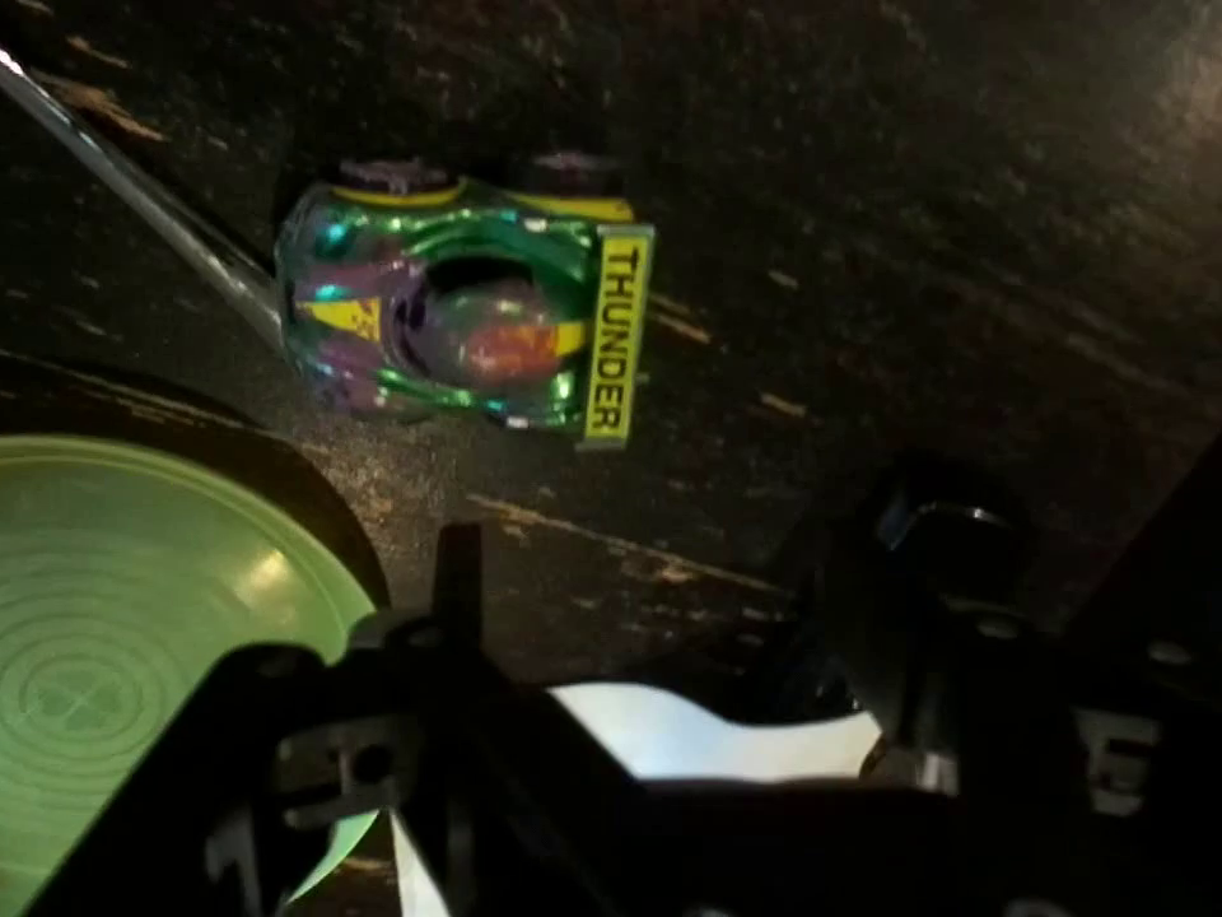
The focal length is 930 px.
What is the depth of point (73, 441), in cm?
22.7
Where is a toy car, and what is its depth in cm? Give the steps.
Position in the image: (463, 284)
Endpoints: (276, 261), (645, 307)
Size in the image = sqrt((645 - 276)**2 + (307 - 261)**2) = 372 px
Real size ~ 8.1 cm
Distance = focal length * real size / size in the image = 930 * 8.1 / 372 = 20.2 cm
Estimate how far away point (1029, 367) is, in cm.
27.9
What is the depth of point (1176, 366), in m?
0.287
